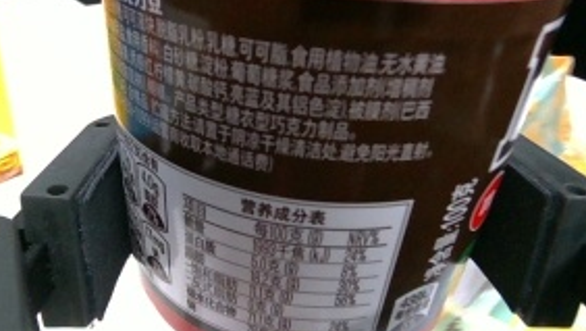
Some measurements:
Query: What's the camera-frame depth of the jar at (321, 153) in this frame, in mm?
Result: 53 millimeters.
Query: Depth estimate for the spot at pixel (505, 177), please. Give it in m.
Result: 0.084 meters, roughly.
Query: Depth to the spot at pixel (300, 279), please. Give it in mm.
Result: 65 millimeters or so.
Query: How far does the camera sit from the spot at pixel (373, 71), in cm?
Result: That's 4.8 centimeters.
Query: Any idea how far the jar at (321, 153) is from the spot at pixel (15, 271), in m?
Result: Close to 0.044 meters.
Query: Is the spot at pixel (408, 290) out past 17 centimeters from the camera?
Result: no
